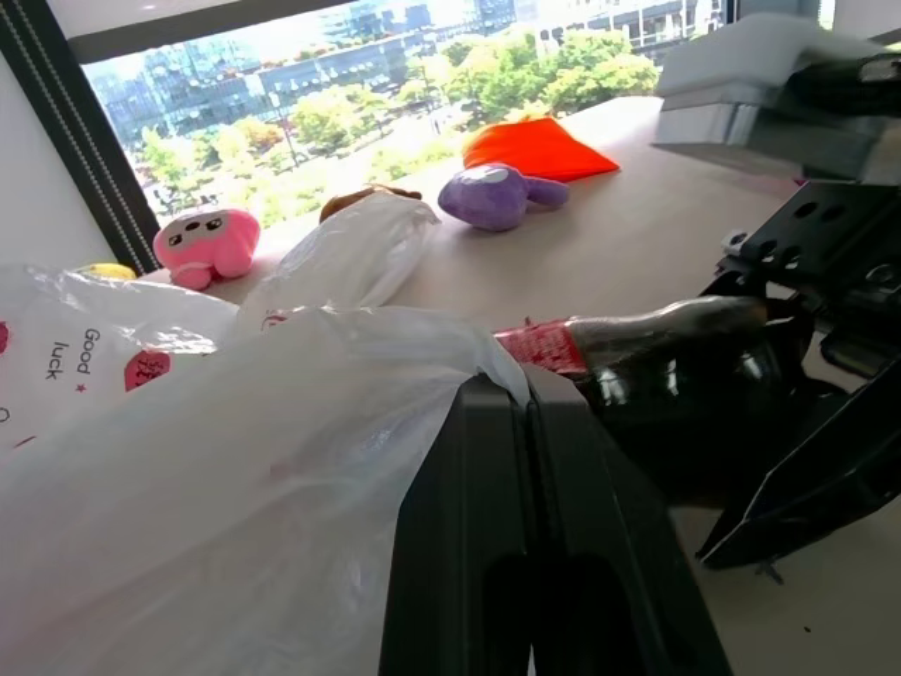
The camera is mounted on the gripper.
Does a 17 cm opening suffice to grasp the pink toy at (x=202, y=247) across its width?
Yes.
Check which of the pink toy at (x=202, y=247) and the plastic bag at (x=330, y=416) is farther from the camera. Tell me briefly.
The pink toy is the more distant one.
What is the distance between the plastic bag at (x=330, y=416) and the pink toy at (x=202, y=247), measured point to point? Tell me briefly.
Best guess: 53.5 cm.
